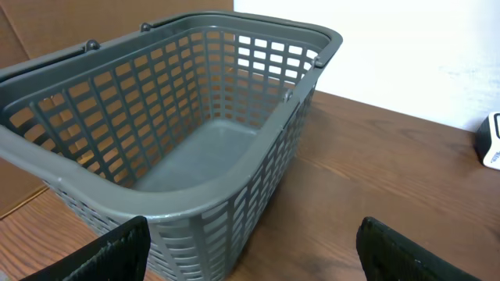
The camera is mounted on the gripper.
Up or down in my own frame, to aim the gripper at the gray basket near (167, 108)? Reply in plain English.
In gripper coordinates, the vertical direction toward the gray basket near (167, 108) is down.
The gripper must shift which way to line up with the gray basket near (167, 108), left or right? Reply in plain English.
To line up with the gray basket near (167, 108), the gripper must shift left.
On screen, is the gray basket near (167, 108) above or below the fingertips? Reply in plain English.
The gray basket near (167, 108) appears above the fingertips in the picture.
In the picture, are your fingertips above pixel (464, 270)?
Yes.
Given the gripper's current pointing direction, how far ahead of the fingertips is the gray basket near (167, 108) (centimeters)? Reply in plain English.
The gripper's remaining advance to be level with the gray basket near (167, 108) is 40.2 centimeters.
